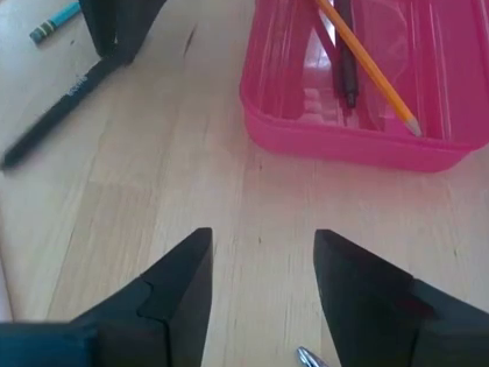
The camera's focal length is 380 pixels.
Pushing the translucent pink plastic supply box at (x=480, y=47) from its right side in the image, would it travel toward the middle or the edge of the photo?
the middle
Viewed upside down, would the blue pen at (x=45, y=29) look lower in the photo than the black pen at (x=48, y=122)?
yes
